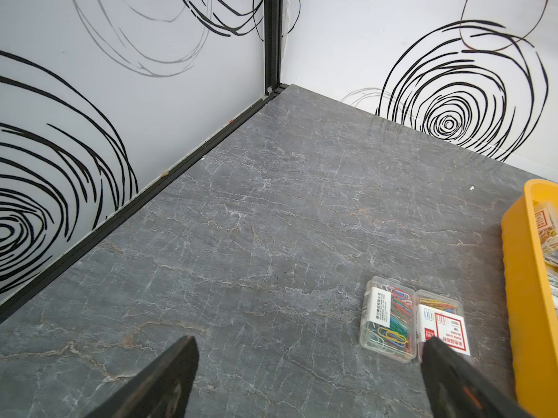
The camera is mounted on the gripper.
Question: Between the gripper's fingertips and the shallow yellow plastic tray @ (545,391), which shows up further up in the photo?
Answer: the gripper's fingertips

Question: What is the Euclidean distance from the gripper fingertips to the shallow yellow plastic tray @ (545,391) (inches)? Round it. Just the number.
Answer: 9

